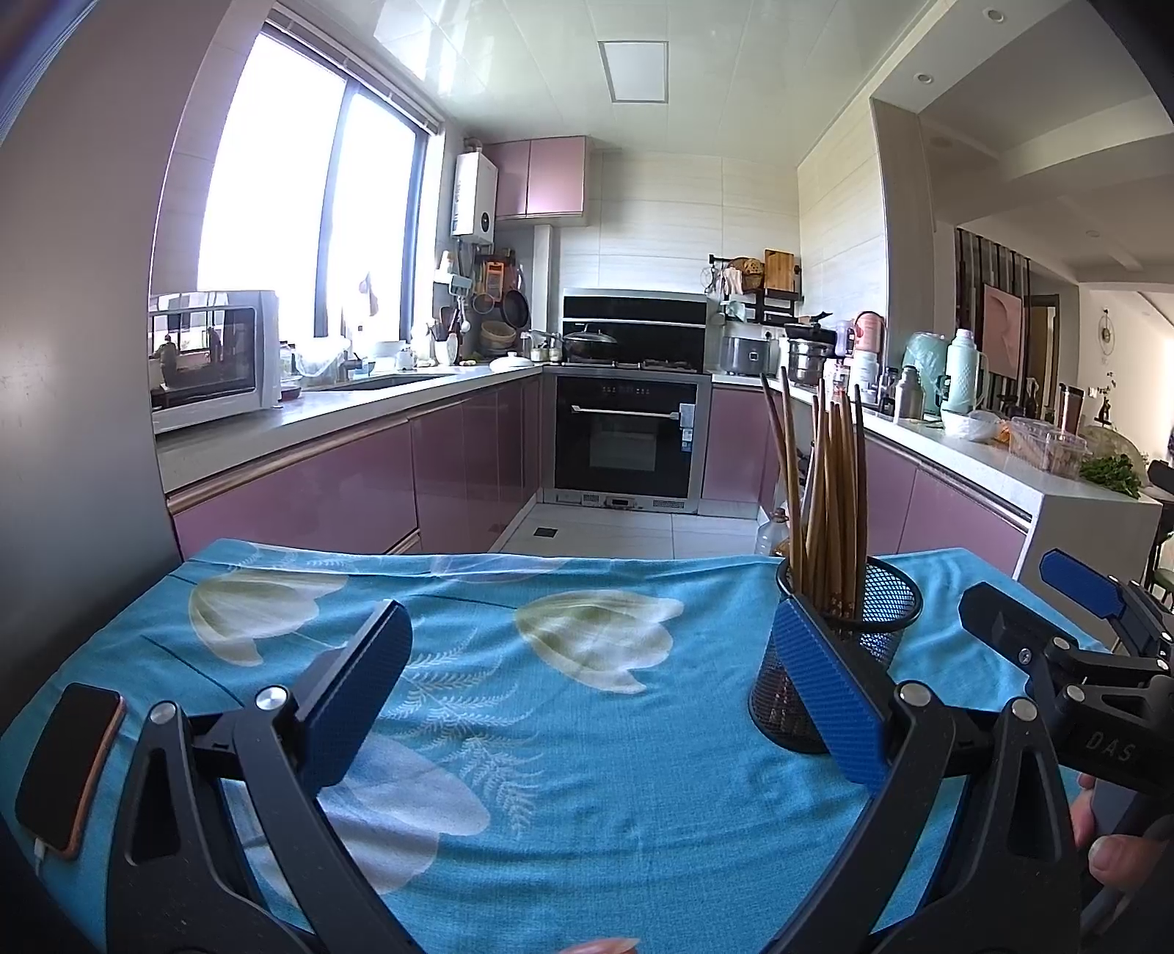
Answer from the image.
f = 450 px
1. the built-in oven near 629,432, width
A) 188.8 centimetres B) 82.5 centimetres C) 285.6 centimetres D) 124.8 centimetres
B
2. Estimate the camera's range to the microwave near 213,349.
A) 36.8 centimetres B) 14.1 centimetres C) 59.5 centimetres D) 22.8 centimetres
C
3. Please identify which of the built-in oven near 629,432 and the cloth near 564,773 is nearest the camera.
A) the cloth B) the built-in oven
A
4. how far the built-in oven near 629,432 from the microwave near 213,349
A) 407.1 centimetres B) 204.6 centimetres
B
